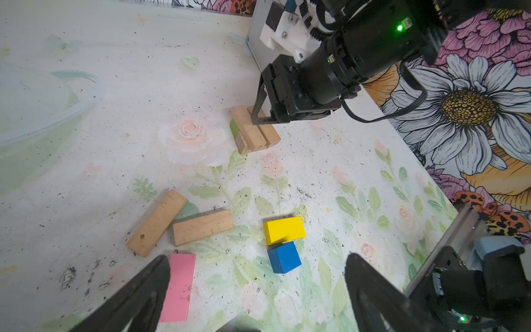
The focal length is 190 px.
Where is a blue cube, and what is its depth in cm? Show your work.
Pixel: (284, 259)
Endpoints: (271, 263), (297, 253)
Apparent span = sqrt((297 - 271)^2 + (263 - 253)^2) = 28 px
Real span ≈ 3.8 cm
Distance from the camera = focal length * real span / apparent span = 190 * 3.8 / 28 = 25.8 cm
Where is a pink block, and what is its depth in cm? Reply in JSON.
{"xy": [176, 306], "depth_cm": 19.8}
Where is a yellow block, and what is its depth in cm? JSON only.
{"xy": [284, 230], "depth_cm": 27.8}
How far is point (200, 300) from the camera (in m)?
0.220
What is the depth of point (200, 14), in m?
0.464
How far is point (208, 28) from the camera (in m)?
0.452
